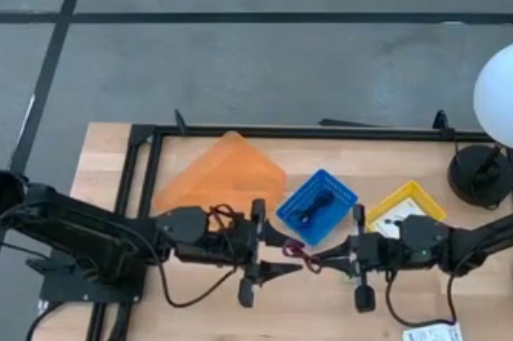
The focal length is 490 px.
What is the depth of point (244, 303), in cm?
78.2
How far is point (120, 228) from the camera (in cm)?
77.5
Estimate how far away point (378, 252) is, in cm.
79.2
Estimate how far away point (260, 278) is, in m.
0.79
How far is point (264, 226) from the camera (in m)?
0.84
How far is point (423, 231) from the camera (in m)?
0.77
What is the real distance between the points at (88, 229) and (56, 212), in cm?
5.2
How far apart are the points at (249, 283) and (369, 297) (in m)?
0.20
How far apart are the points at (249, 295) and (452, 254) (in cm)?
34.6
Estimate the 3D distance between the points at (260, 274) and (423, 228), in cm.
26.9
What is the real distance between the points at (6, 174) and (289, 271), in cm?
45.1
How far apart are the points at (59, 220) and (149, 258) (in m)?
0.14
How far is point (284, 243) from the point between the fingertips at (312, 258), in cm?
6.3
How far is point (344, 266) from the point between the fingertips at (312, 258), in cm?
6.4
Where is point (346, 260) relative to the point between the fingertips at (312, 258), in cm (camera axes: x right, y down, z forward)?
5.9, 0.0, -2.8
